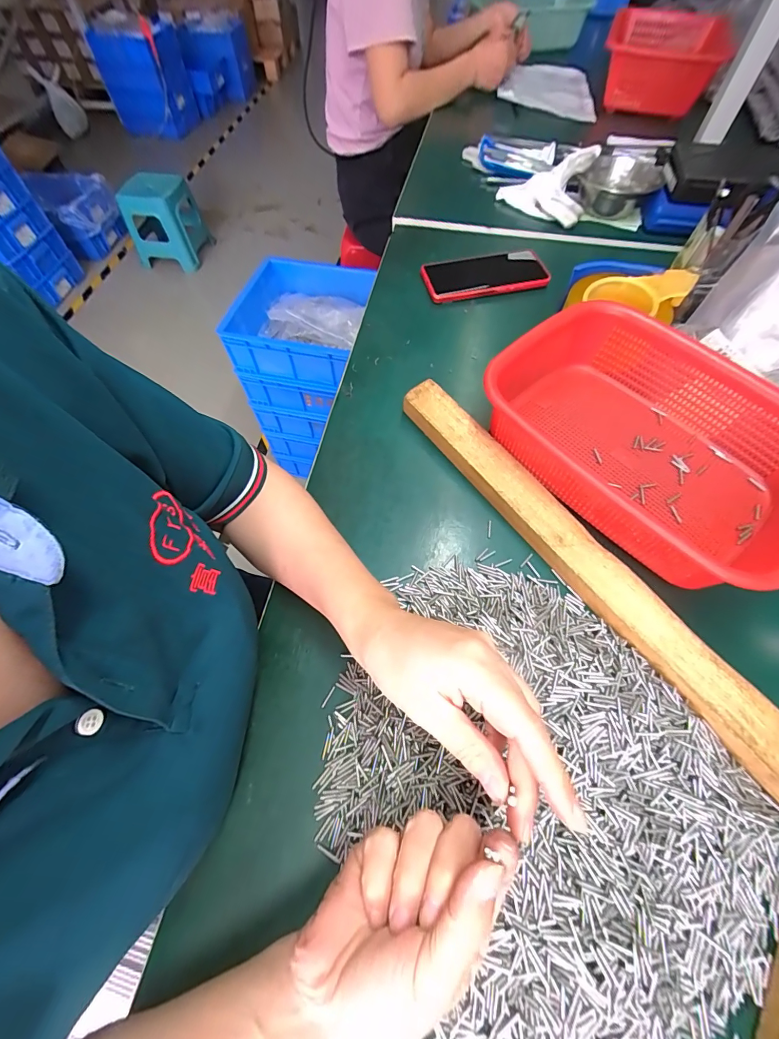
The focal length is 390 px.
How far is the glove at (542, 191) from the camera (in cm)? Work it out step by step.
Edge pixels: (596, 144), (565, 229)
Real span across the line of sight ≈ 14.2 cm
Span in pixels = √((596 − 565)² + (229 − 144)²) = 90 px
Depth = focal length × real span ÷ span in pixels = 390 × 14.2 ÷ 90 = 61.5 cm
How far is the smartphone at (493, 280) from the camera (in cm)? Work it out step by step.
Edge pixels: (425, 286), (546, 268)
Real span across the line of sight ≈ 17.0 cm
Span in pixels = √((546 − 425)² + (286 − 268)²) = 122 px
Depth = focal length × real span ÷ span in pixels = 390 × 17.0 ÷ 122 = 54.3 cm
